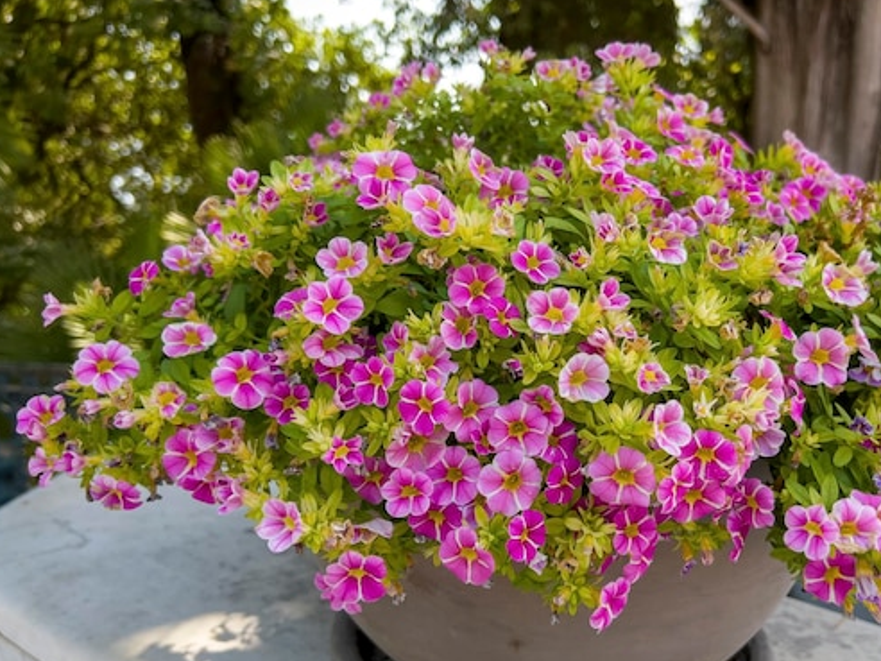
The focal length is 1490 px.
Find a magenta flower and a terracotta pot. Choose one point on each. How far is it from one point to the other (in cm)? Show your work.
Magenta flower: pixel (351, 581), depth ≈ 83.3 cm
Terracotta pot: pixel (566, 649), depth ≈ 91.3 cm
Gap in the image plane ≈ 13.3 cm
Depth gap = 91.3 − 83.3 = 8.0 cm
Straight-line distance = √(gap in the image plane² + depth gap²) = √(13.3² + 8.0²) = 15.5 cm
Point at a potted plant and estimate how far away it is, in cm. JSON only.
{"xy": [563, 359], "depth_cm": 82.3}
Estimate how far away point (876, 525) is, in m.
0.824
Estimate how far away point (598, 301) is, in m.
0.828
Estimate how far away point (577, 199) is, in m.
0.930
